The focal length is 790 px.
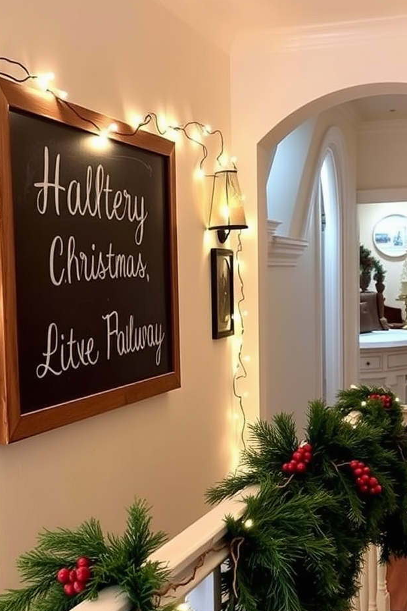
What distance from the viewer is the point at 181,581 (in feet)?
3.56

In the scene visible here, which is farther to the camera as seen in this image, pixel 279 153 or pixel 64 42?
pixel 279 153

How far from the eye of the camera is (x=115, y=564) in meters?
0.97

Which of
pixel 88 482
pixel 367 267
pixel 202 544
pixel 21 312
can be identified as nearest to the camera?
pixel 202 544

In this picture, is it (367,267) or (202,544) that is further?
(367,267)

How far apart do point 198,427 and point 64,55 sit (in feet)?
4.85

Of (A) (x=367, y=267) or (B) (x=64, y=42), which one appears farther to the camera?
(A) (x=367, y=267)

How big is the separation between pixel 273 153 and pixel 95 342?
1.79 meters

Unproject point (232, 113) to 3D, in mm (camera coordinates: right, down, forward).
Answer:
(124, -818, 3406)

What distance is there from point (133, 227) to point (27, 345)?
0.67m

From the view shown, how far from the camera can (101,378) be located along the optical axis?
222 centimetres

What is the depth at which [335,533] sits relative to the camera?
143cm

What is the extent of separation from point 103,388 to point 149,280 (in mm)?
453

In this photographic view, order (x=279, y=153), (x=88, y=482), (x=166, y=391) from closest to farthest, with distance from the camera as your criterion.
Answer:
(x=88, y=482), (x=166, y=391), (x=279, y=153)

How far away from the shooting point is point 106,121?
7.46 feet

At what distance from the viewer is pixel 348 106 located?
5185 mm

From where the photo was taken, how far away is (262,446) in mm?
1593

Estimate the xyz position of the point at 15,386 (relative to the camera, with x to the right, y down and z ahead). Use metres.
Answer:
(-0.44, 0.19, 1.84)

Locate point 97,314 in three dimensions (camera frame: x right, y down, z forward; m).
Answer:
(-0.29, 0.03, 2.20)

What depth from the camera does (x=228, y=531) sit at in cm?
121

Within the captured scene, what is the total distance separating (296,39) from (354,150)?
7.97ft

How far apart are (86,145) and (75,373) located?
0.62 m

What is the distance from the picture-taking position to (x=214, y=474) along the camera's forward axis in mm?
3162
